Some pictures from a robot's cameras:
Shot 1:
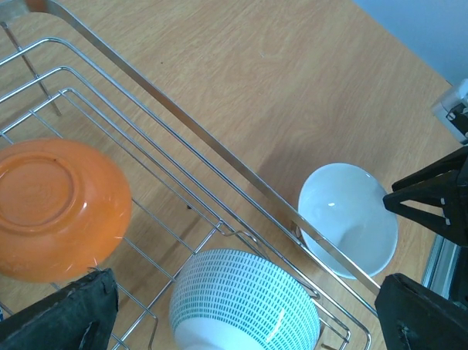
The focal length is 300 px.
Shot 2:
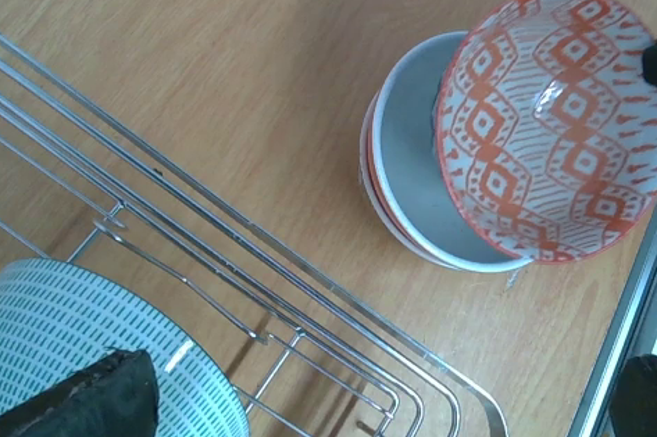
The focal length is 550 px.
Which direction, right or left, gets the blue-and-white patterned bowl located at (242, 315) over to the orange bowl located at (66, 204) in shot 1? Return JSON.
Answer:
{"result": "left"}
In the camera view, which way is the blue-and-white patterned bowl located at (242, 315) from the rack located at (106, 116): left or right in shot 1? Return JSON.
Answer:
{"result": "right"}
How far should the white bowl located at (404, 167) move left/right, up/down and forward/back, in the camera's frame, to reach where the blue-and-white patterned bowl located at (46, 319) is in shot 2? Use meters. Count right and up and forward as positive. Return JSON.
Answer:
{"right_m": -0.113, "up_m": -0.051, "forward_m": -0.108}
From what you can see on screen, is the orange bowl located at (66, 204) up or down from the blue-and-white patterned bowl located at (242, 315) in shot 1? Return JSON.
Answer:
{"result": "up"}
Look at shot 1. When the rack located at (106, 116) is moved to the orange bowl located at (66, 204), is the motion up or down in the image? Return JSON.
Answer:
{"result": "down"}
